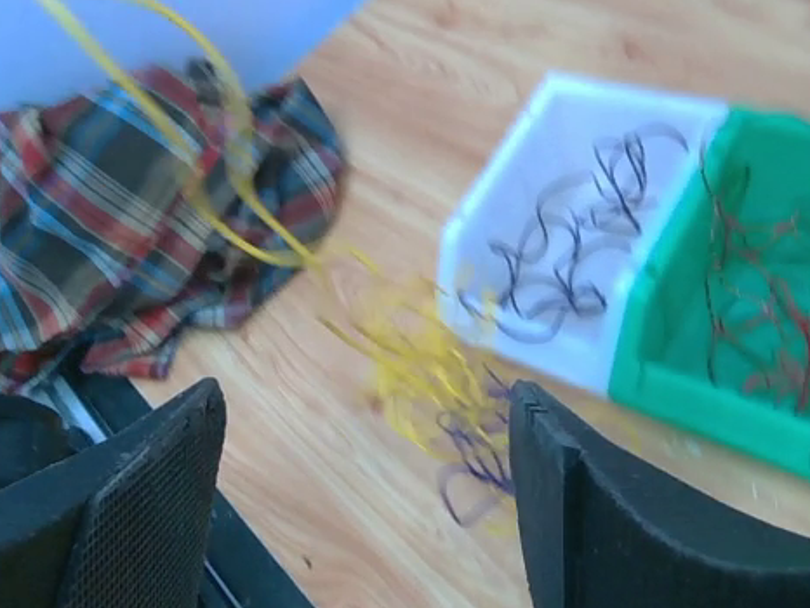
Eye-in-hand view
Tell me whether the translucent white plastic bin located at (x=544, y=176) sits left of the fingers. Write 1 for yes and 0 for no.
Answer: 0
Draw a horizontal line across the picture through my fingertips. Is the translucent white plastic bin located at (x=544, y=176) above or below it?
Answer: above
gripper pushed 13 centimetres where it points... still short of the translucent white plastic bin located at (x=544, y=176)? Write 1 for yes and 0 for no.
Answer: 1
